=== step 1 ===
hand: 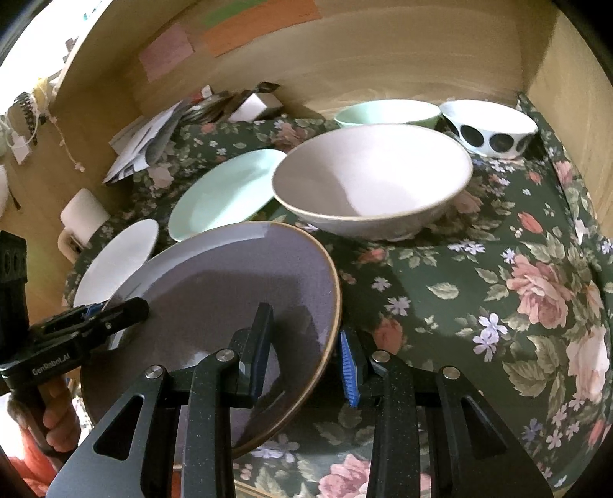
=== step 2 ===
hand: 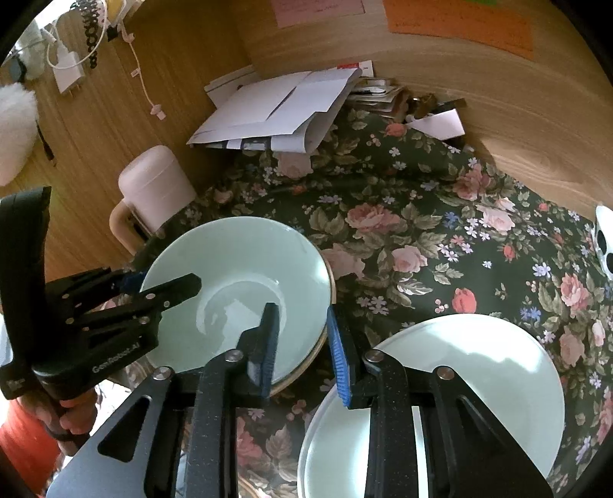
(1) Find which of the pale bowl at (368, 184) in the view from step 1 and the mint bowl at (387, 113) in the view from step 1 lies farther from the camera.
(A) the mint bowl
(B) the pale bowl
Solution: (A)
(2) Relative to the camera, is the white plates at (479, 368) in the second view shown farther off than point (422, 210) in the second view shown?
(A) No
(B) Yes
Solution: (A)
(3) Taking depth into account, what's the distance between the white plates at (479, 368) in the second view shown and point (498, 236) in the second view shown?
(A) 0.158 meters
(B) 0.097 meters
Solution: (A)
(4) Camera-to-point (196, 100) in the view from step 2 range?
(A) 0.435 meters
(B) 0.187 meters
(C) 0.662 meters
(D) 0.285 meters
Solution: (D)
